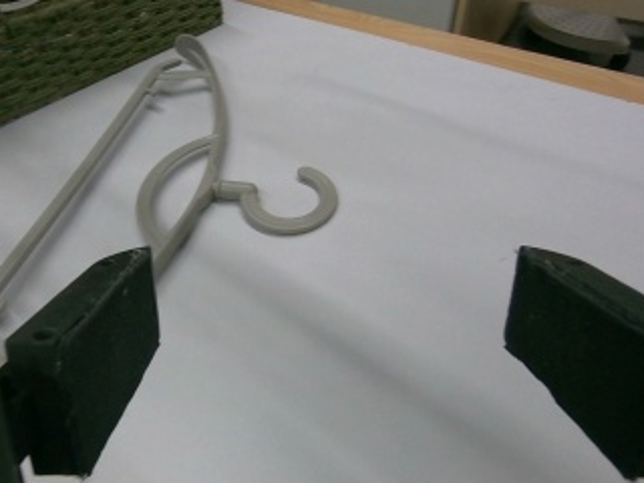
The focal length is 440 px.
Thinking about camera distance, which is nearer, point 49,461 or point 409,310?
point 49,461

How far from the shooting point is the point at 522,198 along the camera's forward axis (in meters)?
0.293

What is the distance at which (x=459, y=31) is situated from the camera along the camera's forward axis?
141.9 cm

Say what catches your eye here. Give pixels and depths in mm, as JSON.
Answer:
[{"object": "basket", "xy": [19, 59], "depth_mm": 360}]

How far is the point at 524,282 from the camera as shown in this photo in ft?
0.322

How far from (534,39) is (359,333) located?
190.7cm

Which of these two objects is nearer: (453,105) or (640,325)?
(640,325)

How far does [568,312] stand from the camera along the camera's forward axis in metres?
0.086

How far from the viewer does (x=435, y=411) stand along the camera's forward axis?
0.198m

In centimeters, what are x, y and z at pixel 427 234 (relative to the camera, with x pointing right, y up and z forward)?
(6.4, 0.4, 27.3)

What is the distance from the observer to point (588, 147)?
328 mm

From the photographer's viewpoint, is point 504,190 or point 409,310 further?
point 504,190

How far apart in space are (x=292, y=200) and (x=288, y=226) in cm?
2.8

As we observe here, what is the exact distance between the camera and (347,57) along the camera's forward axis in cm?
44.0

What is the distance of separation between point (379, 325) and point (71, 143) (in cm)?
29.4

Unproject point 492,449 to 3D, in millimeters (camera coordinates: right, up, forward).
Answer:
(70, -87, 186)

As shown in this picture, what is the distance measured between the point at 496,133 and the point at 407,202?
108mm

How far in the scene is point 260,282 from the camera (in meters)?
0.249
